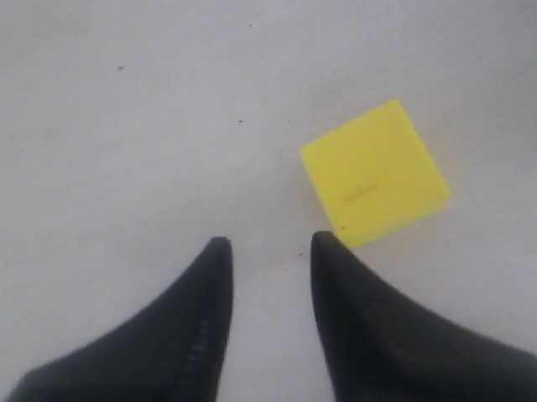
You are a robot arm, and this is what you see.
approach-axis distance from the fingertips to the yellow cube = 11 cm
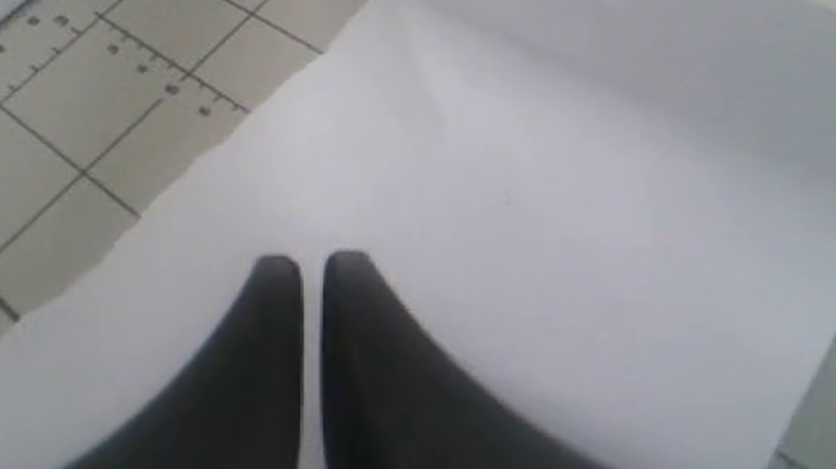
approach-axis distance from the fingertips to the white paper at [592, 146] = 4 cm
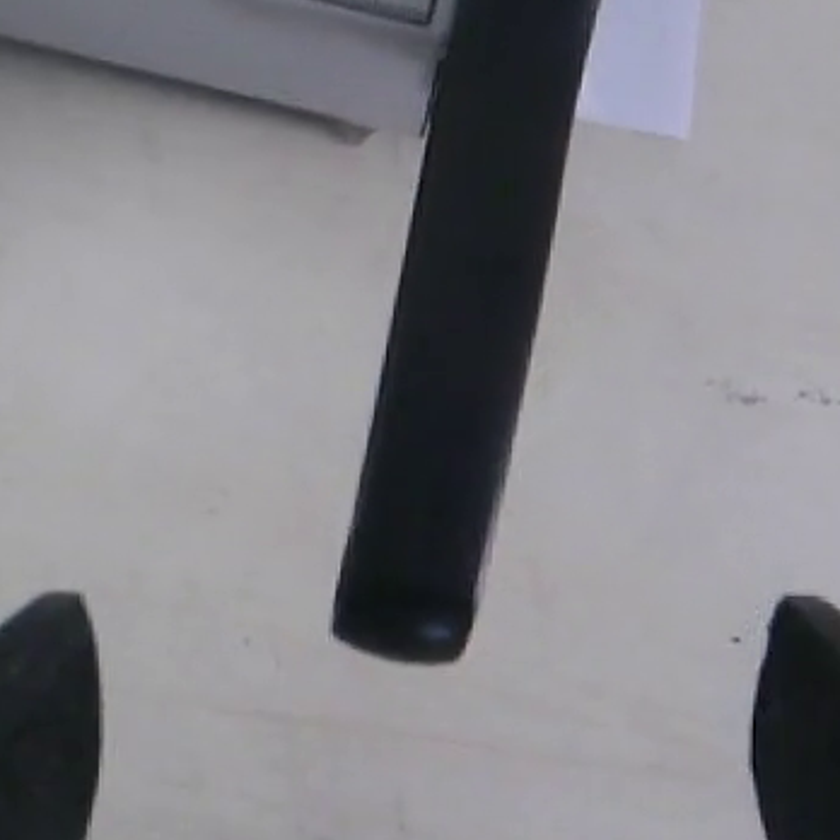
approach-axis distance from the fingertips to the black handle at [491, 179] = 6 cm
